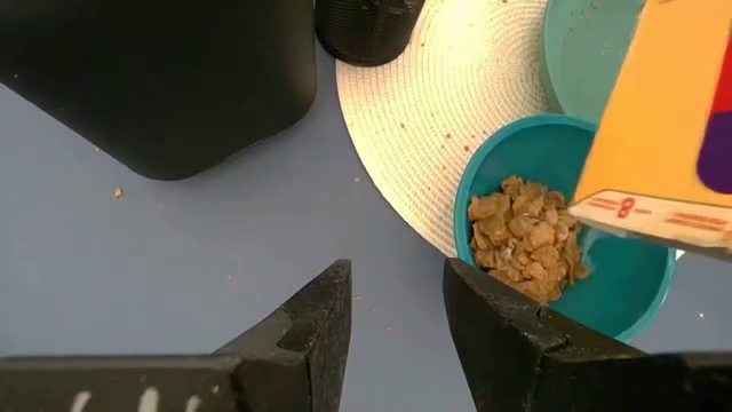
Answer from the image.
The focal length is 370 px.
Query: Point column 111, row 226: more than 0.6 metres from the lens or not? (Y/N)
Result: N
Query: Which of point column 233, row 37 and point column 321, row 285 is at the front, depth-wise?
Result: Looks like point column 321, row 285.
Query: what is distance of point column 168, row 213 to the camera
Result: Close to 0.262 metres.
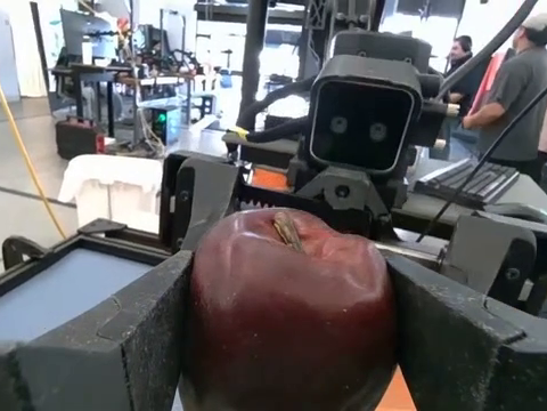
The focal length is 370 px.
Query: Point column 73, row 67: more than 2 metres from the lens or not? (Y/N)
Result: Y
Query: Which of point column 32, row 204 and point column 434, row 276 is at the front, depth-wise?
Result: Looks like point column 434, row 276.
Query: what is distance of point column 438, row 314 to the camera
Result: Close to 0.076 metres.
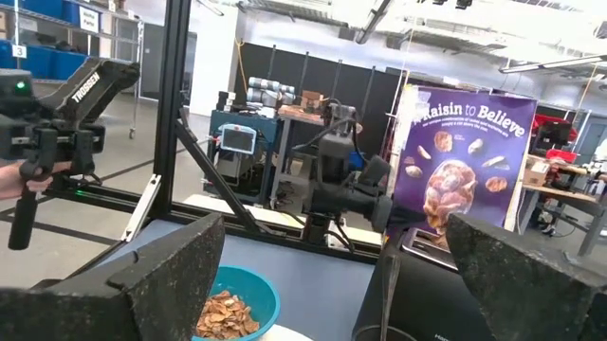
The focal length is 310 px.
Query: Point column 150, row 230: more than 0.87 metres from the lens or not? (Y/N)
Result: N
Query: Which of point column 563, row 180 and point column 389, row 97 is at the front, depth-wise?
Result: Looks like point column 563, row 180.
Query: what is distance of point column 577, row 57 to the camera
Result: Close to 4.128 metres.
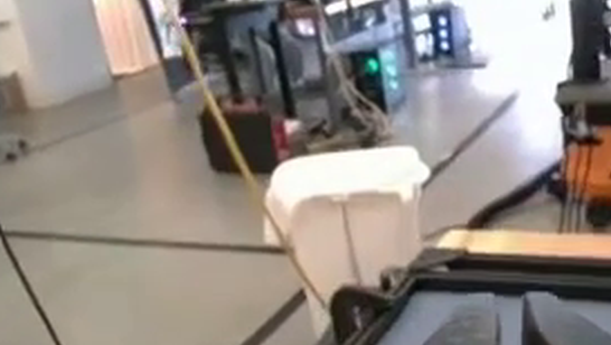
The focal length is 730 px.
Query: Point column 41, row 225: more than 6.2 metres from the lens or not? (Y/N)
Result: N
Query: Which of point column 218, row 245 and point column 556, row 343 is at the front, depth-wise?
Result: Looks like point column 556, row 343.
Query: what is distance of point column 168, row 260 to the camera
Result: Close to 3.530 metres.
